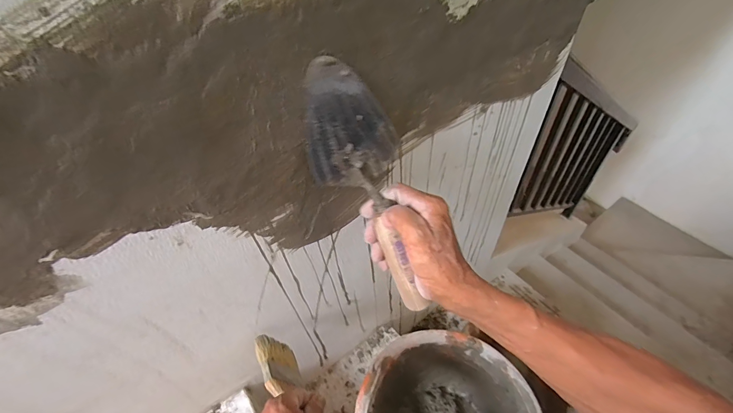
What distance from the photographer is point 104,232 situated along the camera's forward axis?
0.259m

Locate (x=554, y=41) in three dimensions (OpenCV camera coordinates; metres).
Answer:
(0.271, -0.238, 0.502)

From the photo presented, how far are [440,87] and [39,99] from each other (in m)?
0.349

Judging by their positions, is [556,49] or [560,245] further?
[560,245]

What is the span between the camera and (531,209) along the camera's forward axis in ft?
4.122

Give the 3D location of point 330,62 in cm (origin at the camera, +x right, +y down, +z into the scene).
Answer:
(-2.9, -11.9, 28.7)

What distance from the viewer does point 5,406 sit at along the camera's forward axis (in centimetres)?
28.8

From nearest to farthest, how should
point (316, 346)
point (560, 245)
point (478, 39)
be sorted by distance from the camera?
point (478, 39) → point (316, 346) → point (560, 245)

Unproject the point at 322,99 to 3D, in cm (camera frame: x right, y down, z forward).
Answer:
(-3.8, -9.3, 30.3)

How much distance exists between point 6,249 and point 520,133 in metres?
0.662

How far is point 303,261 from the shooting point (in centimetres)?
43.7

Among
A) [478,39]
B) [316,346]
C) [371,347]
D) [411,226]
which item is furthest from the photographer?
[371,347]

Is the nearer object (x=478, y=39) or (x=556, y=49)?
(x=478, y=39)

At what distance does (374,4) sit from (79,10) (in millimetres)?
196

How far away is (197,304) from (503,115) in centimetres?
49.1

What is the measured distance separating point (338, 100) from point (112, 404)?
1.310ft

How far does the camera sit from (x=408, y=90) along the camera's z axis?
0.373m

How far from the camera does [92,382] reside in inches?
12.93

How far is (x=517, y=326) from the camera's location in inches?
12.58

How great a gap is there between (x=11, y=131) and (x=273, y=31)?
162 mm

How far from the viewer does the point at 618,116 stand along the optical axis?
115.5cm

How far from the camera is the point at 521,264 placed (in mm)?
1413

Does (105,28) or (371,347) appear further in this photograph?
(371,347)
